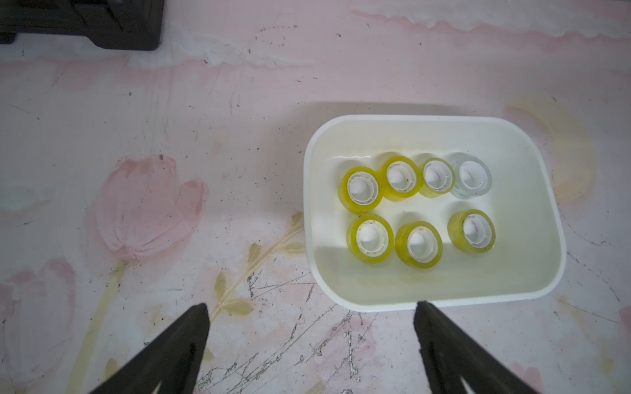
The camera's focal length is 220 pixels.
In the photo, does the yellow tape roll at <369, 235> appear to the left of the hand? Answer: Nope
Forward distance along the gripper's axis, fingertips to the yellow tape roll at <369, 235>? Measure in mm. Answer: 145 mm
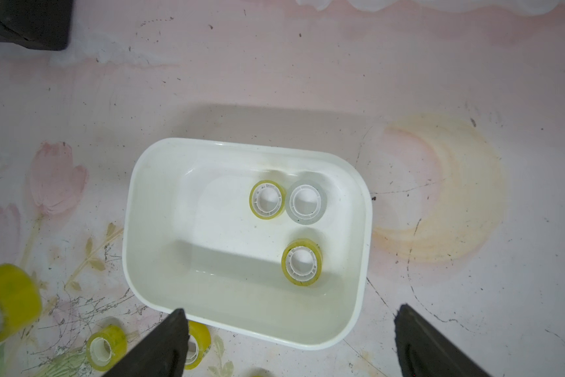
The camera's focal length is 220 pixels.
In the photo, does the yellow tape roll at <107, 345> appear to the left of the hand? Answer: Yep
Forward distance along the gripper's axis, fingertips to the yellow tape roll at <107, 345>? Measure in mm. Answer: 116 mm
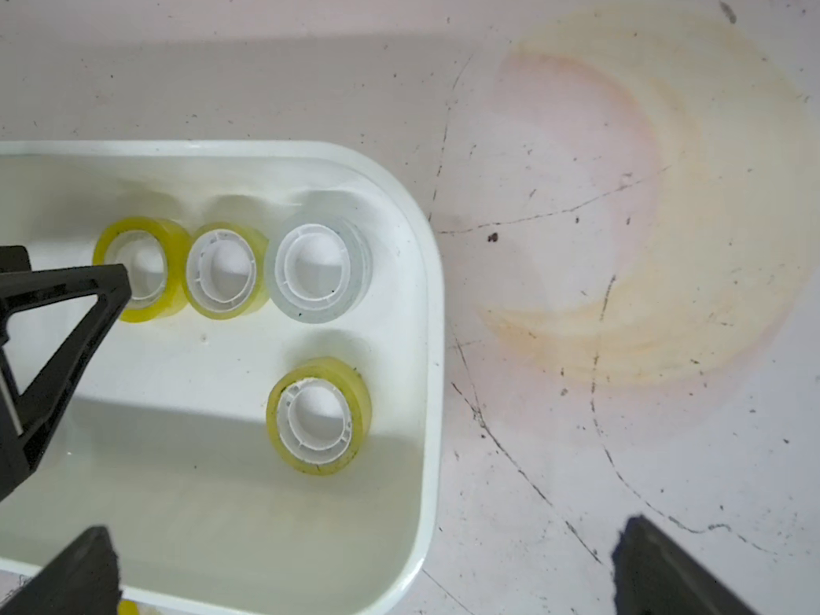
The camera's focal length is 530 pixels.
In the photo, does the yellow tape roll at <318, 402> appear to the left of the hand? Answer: Yep
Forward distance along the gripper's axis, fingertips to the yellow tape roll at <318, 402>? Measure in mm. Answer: 133 mm
